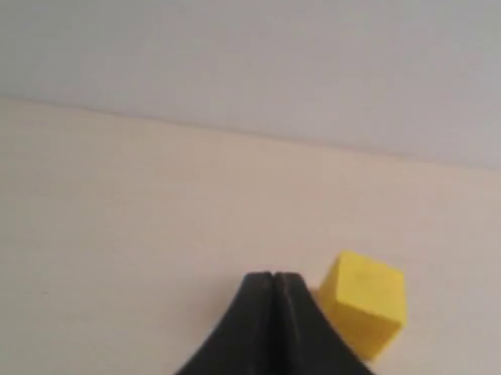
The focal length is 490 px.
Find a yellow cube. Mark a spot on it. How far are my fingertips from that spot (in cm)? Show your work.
Where the fingertips would meet: pixel (278, 309), depth ~ 12.0 cm
Yellow cube: pixel (360, 295), depth ~ 40.9 cm
Ahead = object depth - fingertip depth = 40.9 - 12.0 = 28.9 cm
Right of the fingertips ~ 7.1 cm
Down from the fingertips ~ 6.6 cm
Total distance = sqrt(ahead**2 + right**2 + down**2) = sqrt(28.9**2 + 7.1**2 + 6.6**2) = 30.5 cm
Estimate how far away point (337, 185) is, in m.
0.620
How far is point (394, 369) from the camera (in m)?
0.437
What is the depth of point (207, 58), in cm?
57.1
